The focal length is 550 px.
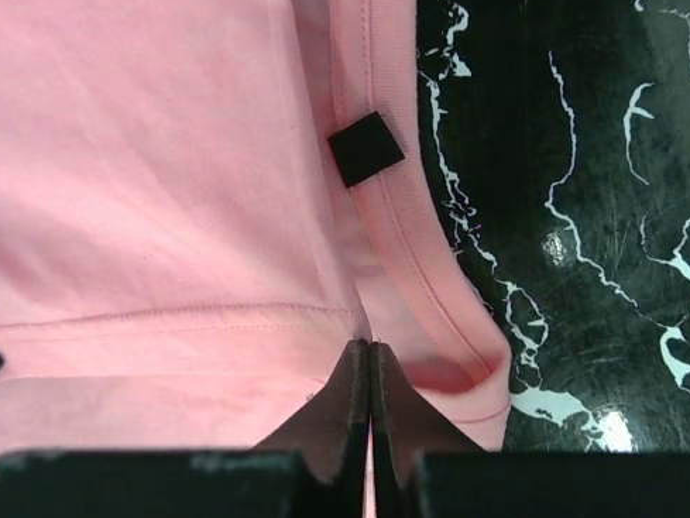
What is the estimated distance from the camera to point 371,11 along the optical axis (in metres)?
0.144

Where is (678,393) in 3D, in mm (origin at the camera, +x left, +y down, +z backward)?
(-112, 45, -177)

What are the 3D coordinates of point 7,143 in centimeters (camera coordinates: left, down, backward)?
(10.8, -3.7, -18.3)

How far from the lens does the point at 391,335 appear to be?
190 millimetres

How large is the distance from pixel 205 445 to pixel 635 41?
8.25 inches

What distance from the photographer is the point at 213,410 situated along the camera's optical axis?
22.3 centimetres

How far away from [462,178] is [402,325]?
5.5cm

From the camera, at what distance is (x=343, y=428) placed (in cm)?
8.7

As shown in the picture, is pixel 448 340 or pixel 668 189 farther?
pixel 448 340

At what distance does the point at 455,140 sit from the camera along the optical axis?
15.8 centimetres

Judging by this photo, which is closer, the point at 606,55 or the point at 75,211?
the point at 606,55

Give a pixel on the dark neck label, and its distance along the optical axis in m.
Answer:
[364, 150], 0.161 m

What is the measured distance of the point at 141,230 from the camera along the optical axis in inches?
7.20

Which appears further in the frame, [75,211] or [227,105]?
[75,211]

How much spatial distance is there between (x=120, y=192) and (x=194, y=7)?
6.2cm

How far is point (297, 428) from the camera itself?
0.289ft

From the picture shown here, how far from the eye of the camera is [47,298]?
19.8 centimetres

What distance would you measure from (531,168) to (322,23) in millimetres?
70
